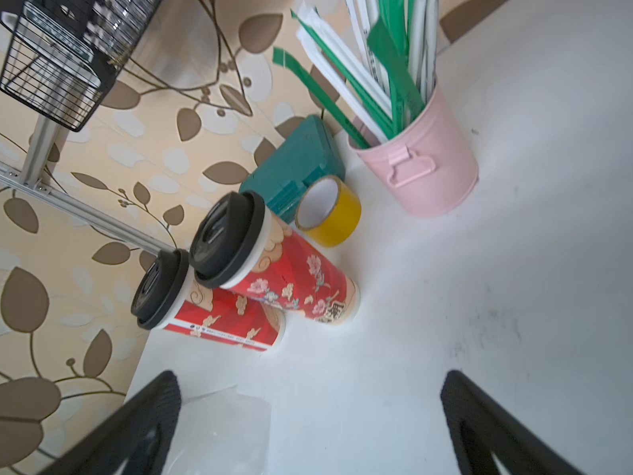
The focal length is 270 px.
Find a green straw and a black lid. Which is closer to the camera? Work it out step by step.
Green straw: pixel (378, 47), depth ≈ 17.4 cm
Black lid: pixel (229, 228), depth ≈ 20.6 cm
Comparison: 17.4 < 20.6
Answer: green straw
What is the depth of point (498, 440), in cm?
7.0
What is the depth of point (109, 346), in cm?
74.8
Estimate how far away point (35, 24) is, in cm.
34.2
